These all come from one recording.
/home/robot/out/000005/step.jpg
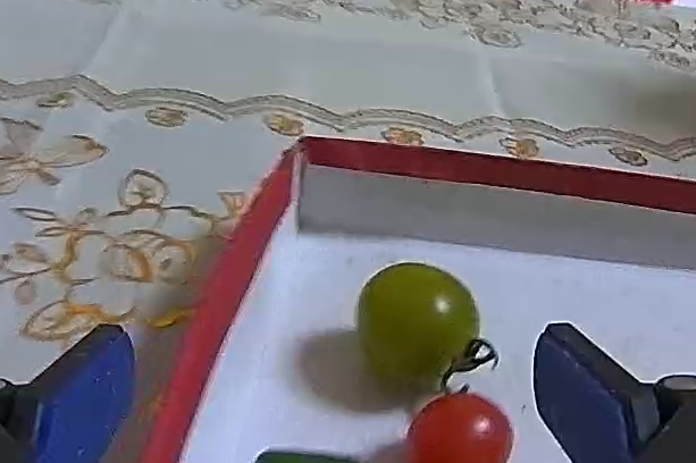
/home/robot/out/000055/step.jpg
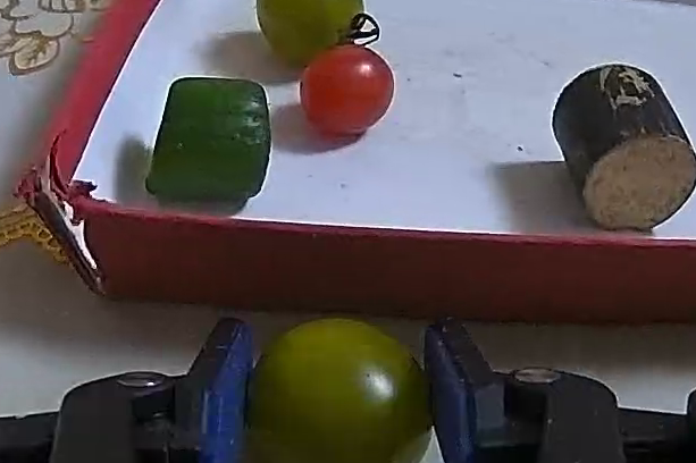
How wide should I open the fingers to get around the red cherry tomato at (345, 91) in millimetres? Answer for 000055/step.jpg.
I'd say 29 millimetres.
